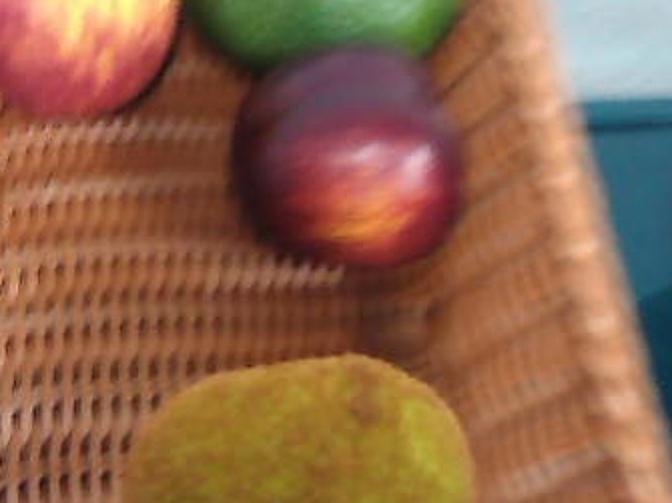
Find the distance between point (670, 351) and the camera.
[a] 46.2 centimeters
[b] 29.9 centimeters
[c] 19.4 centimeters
[b]
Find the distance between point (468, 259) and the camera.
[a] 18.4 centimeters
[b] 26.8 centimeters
[b]
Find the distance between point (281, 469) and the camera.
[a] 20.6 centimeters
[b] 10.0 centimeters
[b]
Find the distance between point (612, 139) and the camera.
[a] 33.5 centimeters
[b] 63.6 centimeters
[a]
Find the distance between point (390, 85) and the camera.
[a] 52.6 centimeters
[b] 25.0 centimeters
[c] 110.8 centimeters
[b]
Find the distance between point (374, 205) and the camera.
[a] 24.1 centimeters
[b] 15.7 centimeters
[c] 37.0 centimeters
[a]
